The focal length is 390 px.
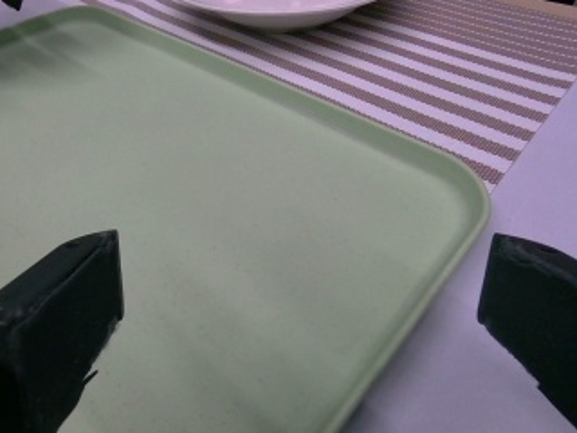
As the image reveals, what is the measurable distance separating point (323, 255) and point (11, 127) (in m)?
0.212

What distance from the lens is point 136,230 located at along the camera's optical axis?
179 mm

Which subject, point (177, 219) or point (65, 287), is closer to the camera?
point (65, 287)

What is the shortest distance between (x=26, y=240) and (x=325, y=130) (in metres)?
0.164

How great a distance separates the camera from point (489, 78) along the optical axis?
268 millimetres

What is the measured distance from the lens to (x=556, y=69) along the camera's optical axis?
0.902 ft

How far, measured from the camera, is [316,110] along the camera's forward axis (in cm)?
22.9

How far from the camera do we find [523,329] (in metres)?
0.084

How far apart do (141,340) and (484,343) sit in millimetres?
126

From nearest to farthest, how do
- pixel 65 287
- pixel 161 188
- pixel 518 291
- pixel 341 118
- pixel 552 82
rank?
pixel 65 287 → pixel 518 291 → pixel 161 188 → pixel 341 118 → pixel 552 82

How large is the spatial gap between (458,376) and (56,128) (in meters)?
0.247

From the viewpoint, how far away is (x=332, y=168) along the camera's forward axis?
0.672ft

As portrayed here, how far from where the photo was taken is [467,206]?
0.185 metres

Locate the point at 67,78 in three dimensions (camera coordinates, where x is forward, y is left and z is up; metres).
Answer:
(0.270, 0.159, 0.100)

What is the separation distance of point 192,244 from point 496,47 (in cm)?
26.9

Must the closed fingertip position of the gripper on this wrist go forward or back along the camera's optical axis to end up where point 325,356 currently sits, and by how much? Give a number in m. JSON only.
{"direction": "forward", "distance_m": 0.028}

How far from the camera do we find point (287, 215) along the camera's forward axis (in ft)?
0.604

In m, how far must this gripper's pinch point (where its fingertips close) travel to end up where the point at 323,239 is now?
0.064

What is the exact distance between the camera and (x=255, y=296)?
156mm

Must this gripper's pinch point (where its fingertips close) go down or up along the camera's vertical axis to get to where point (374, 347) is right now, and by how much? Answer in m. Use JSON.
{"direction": "down", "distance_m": 0.038}

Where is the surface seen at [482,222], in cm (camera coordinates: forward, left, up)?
(16.9, -8.1, -0.3)

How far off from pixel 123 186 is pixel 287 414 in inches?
5.36

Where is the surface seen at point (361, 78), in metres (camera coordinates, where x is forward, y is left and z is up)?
(0.269, -0.049, 0.093)

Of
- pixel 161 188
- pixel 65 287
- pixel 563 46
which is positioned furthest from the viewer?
pixel 563 46

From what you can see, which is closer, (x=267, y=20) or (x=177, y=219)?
(x=177, y=219)

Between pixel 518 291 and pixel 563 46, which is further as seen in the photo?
pixel 563 46

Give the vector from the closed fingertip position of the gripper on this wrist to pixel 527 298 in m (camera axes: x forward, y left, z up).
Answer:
(-0.030, -0.048, -0.008)
